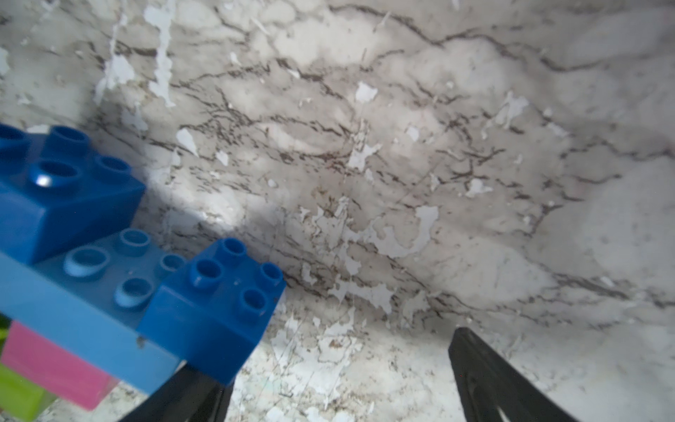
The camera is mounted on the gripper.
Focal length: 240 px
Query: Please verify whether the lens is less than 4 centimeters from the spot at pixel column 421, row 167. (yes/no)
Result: No
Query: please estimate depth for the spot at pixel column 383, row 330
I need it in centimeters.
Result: 10.1
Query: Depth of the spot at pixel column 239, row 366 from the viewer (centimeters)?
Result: 6.7
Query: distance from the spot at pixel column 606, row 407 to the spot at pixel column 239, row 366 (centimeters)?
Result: 15.9
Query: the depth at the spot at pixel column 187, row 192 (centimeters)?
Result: 9.0
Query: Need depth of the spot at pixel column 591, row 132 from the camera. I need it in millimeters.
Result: 78
